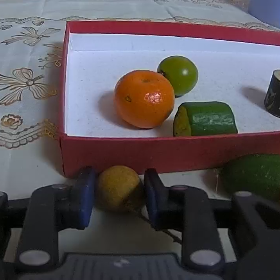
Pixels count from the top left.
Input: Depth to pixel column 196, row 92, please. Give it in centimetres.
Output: 26.4 centimetres
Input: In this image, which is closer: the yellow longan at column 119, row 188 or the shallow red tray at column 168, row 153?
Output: the yellow longan
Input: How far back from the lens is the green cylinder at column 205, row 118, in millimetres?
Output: 184 millimetres
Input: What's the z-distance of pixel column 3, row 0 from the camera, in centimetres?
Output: 44.8 centimetres
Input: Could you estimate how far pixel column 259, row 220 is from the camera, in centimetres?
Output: 7.9 centimetres
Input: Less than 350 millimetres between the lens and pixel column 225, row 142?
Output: yes
